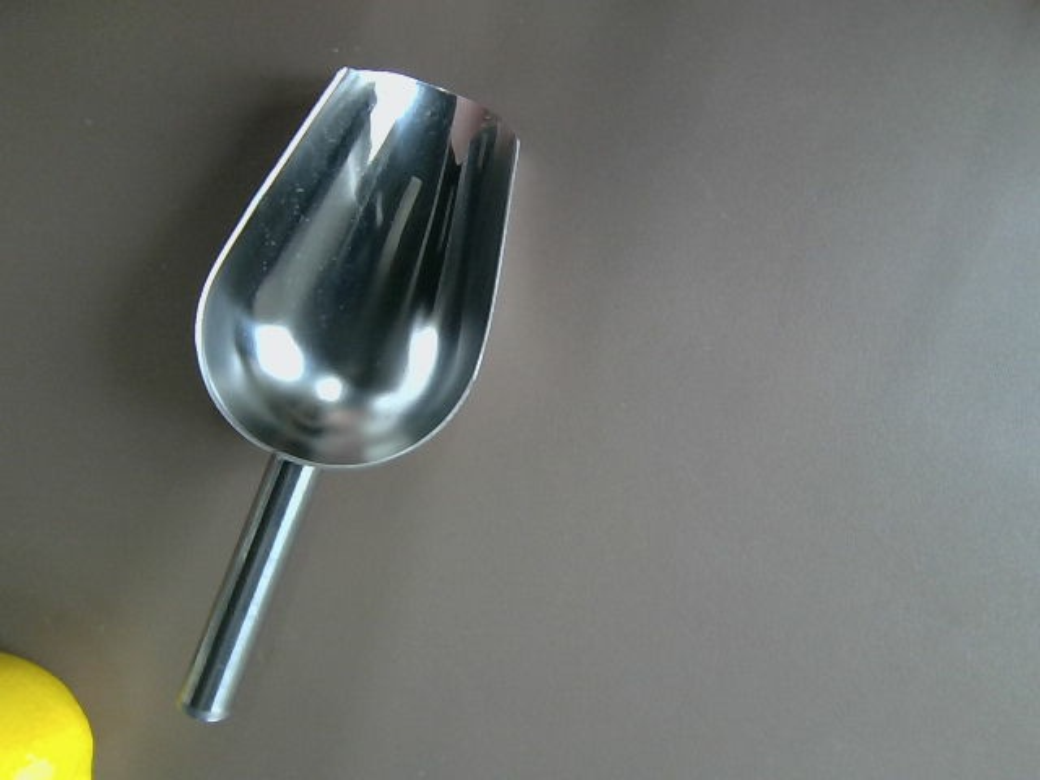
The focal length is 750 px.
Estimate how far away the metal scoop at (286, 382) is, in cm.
25.3
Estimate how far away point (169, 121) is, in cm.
28.8
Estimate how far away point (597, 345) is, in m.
0.30
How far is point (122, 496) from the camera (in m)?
0.30
